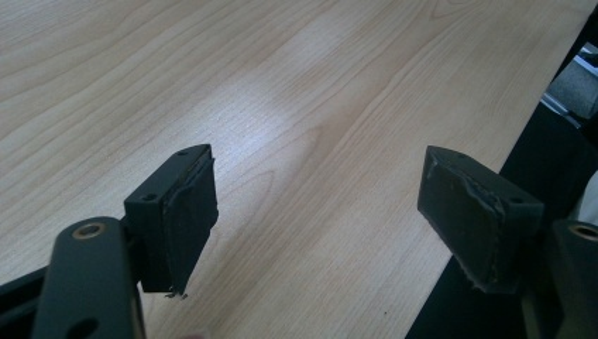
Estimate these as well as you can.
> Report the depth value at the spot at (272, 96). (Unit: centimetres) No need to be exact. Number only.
18
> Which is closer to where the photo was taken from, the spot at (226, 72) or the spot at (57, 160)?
spot at (57, 160)
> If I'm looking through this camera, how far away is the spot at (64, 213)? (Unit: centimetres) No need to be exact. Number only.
13
